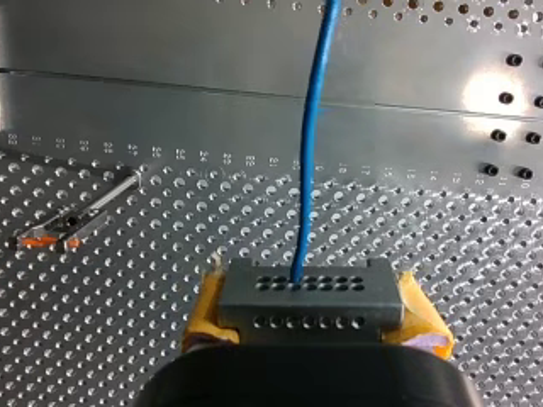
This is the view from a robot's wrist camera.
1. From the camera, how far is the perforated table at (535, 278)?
It's about 45.8 centimeters away.
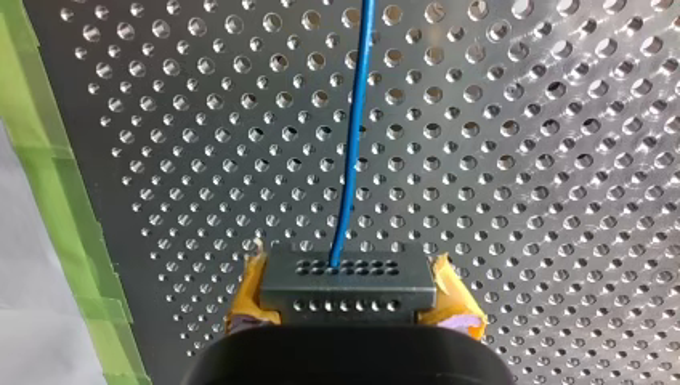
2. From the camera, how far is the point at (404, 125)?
It's about 26.4 centimeters away.
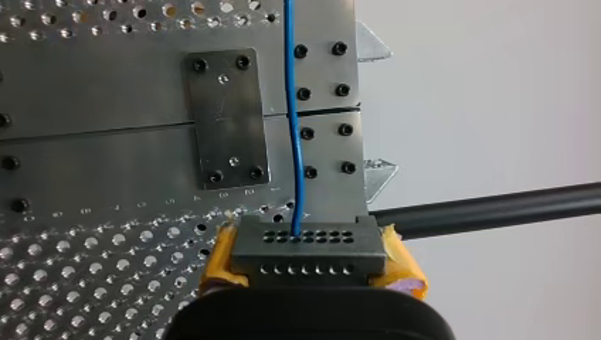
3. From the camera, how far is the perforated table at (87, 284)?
It's about 32.4 centimeters away.
